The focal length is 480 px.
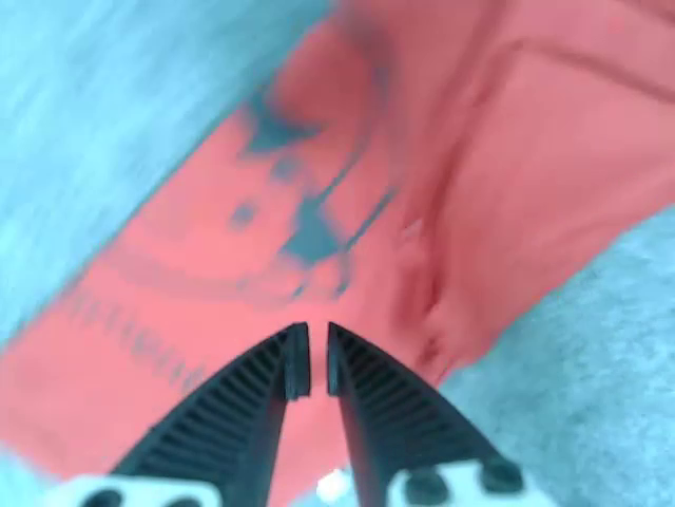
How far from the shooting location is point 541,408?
0.202 metres

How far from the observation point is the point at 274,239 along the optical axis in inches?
7.42

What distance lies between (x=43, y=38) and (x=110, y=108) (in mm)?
34

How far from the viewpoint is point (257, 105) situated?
176mm

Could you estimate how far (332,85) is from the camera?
172mm

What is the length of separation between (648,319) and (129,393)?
21.7 cm

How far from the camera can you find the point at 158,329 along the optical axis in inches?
7.95

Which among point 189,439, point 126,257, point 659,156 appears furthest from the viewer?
point 126,257

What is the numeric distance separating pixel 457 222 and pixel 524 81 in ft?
0.176

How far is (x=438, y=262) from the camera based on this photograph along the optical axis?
18.8 centimetres

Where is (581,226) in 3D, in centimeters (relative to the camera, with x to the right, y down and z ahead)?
(9.2, -1.0, 17.9)

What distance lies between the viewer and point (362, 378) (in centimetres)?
10.8

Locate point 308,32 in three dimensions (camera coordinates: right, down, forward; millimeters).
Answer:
(-10, -77, 168)

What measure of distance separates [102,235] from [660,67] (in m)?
0.218

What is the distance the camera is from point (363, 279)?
191 mm

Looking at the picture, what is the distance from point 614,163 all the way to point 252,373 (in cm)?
14.7

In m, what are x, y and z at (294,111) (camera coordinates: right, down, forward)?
(-0.015, -0.052, 0.175)

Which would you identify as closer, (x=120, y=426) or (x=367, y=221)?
(x=367, y=221)

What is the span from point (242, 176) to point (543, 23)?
0.118 m

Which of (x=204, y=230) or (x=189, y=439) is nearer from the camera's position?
(x=189, y=439)

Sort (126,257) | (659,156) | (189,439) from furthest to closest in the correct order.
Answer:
(126,257)
(659,156)
(189,439)

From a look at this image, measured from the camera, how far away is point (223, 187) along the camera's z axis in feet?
0.605

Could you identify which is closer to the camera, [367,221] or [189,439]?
[189,439]
